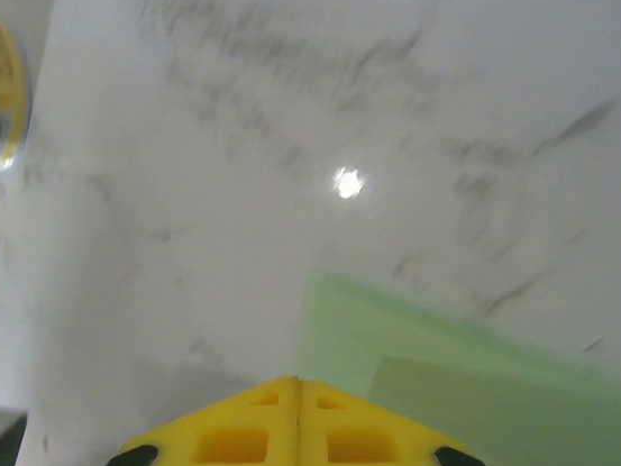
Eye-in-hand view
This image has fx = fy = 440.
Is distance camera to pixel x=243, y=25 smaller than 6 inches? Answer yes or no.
Yes
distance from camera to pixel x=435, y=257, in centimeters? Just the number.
9.7
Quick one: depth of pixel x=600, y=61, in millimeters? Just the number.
77
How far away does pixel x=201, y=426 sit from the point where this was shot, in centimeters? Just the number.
7.0
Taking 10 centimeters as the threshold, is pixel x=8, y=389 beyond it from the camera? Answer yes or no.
Yes
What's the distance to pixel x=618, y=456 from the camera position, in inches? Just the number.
3.2
